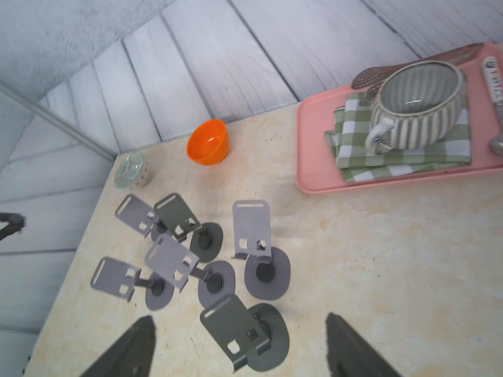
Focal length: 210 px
<question>The ribbed mug seen at x=417, y=107 — how far ahead of the fingertips along the approach axis?</question>
<answer>9.6 inches</answer>
<question>What two moves in the plane perpendicular to the gripper's axis would put the TCP in line with the ribbed mug seen at x=417, y=107?</question>
<answer>9.2 inches right; 2.6 inches up</answer>
<question>How much further along its pointing direction must the tool tip go to reach the level of the pink tray seen at x=312, y=146?</question>
<answer>14.0 inches</answer>
<question>To grab the pink tray seen at x=312, y=146, do I steer left or right?</question>
<answer>Right</answer>
